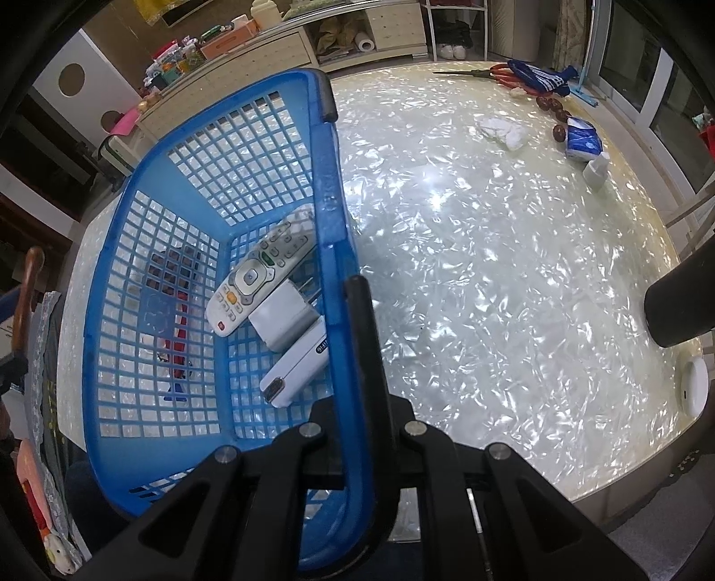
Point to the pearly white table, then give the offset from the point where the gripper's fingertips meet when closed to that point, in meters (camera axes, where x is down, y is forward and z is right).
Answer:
(492,276), offset (-0.060, 0.080, 0.111)

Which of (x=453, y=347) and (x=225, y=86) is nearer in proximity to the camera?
(x=453, y=347)

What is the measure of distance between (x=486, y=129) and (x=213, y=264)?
336 mm

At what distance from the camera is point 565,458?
0.494ft

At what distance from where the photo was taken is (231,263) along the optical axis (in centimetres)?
26.1

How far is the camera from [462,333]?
20.3cm

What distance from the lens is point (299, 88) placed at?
0.148 meters

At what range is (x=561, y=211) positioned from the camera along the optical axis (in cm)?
21.1

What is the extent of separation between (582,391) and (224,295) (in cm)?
31.5

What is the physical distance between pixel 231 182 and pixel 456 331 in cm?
24.1

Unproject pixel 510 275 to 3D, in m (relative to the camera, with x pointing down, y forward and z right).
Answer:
(-0.024, 0.206, 0.128)

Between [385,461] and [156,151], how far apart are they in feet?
0.868

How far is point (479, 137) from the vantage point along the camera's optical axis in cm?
25.3

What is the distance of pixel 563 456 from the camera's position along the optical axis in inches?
5.97

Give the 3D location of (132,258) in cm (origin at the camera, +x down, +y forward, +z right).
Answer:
(-3.4, 14.8, -16.7)

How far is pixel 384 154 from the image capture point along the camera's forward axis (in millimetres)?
270

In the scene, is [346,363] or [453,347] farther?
[453,347]

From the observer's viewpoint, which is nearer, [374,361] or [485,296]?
[374,361]
